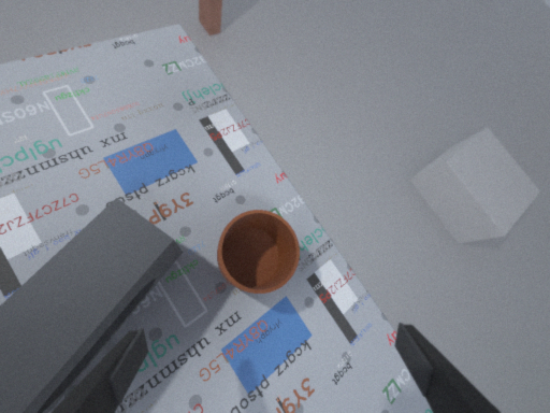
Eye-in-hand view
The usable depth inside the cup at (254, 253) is 40 millimeters.
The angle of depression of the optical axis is 67°.
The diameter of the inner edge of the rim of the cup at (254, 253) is 50 millimeters.
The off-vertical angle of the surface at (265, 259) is 90°.
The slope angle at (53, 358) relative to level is 0°.
